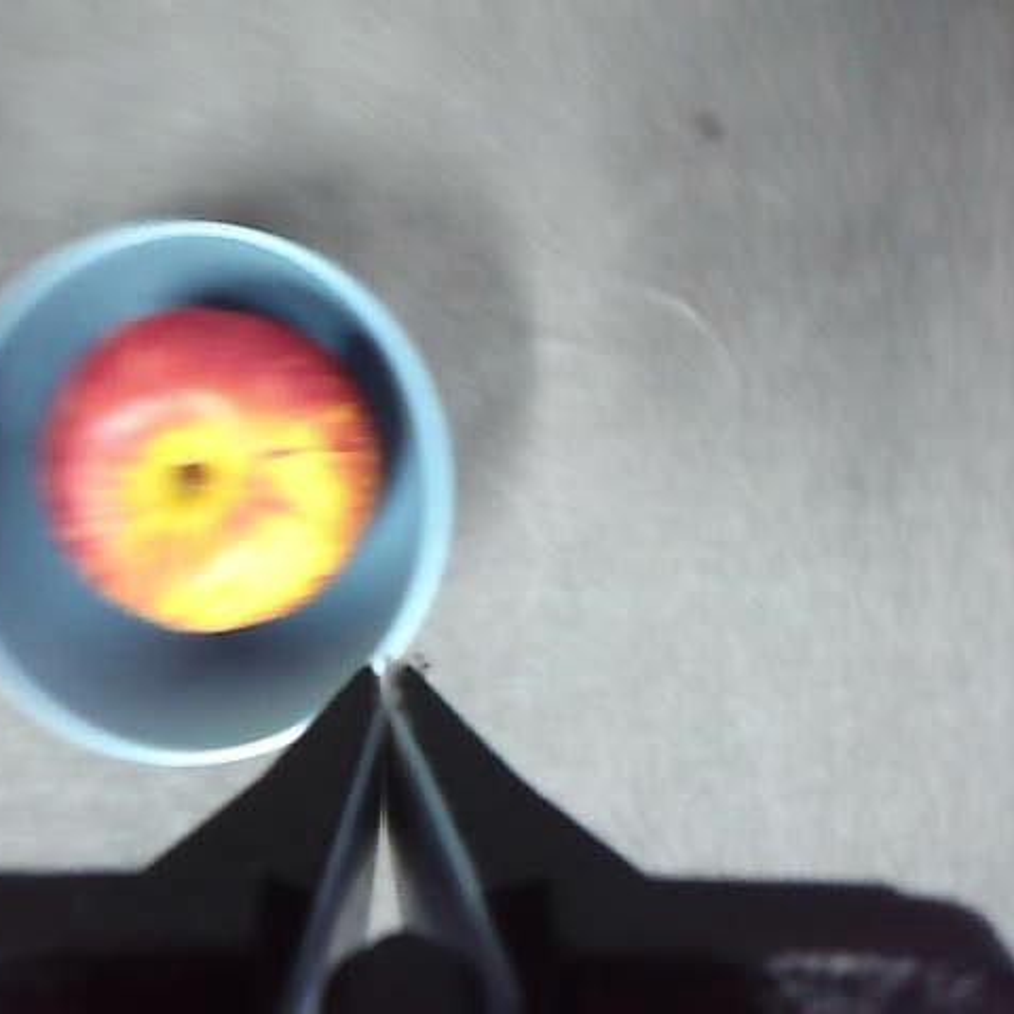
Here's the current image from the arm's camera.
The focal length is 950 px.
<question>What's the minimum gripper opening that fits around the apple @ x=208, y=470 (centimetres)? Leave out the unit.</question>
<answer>8</answer>
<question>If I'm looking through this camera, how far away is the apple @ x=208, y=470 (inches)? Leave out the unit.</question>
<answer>8</answer>
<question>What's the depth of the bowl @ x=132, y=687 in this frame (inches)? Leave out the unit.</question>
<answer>9</answer>
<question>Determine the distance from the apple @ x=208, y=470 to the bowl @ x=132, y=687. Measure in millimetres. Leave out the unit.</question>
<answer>65</answer>
